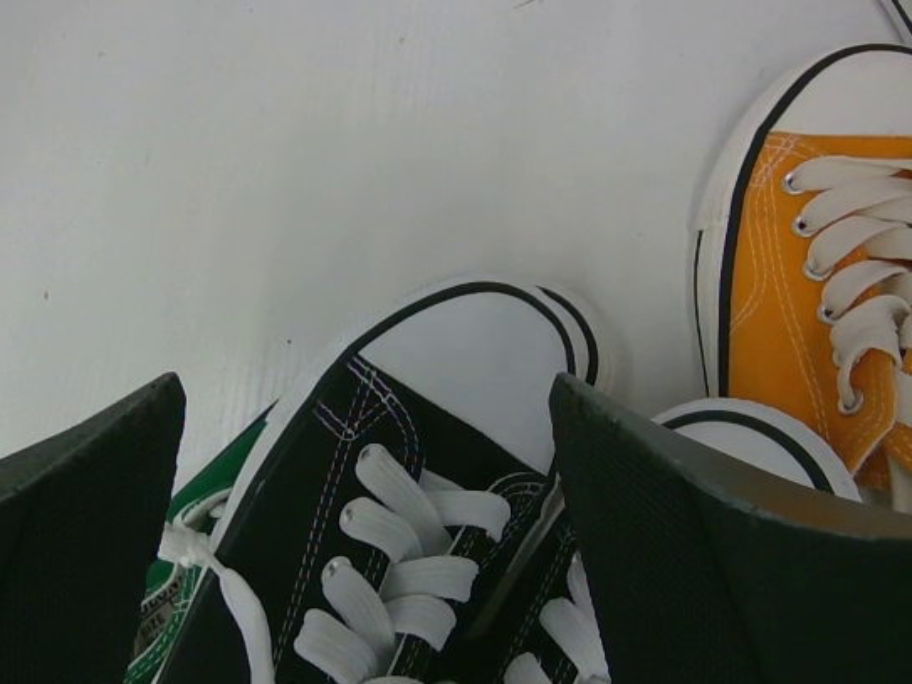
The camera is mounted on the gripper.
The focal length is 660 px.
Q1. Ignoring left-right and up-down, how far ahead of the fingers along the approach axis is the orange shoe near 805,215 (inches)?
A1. 4 inches.

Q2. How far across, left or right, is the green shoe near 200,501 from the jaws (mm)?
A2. 56 millimetres to the left.

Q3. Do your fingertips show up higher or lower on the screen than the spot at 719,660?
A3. Higher.

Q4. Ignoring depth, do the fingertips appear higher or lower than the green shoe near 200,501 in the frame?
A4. Higher.

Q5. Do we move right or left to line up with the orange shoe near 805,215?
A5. Right.

